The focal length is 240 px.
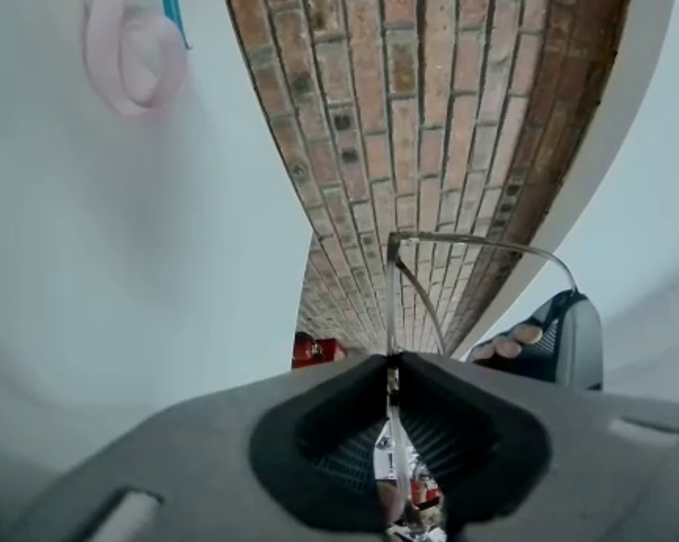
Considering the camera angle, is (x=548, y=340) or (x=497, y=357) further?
(x=497, y=357)

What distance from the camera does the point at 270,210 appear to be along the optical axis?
459mm

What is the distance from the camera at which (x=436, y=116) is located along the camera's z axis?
0.37 meters

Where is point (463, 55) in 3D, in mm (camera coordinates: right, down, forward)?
(192, -367, 267)

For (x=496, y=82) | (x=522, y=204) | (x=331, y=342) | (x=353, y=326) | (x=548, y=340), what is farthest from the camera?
(x=331, y=342)

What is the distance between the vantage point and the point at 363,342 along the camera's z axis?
5.414ft

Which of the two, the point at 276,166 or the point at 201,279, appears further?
the point at 276,166

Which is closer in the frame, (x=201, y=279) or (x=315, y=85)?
(x=201, y=279)

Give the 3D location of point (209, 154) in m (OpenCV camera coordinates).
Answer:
(-0.181, -0.150, 0.289)

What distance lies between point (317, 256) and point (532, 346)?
694 mm

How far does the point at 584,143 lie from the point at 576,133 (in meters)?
0.04

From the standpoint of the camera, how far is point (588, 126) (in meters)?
0.28

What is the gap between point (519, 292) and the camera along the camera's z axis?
0.72m

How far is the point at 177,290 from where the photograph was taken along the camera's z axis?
0.26m

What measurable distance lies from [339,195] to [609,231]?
737 mm

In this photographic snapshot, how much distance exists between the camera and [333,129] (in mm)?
423

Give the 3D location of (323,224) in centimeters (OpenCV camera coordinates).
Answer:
(-4.6, -12.8, 66.1)

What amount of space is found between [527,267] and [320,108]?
811 mm

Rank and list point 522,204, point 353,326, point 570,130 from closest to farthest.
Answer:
point 570,130 → point 522,204 → point 353,326

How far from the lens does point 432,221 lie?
0.63 metres

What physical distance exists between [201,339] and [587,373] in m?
0.38

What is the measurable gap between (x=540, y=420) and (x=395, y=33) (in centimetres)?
47.1

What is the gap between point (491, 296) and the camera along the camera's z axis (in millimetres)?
1039
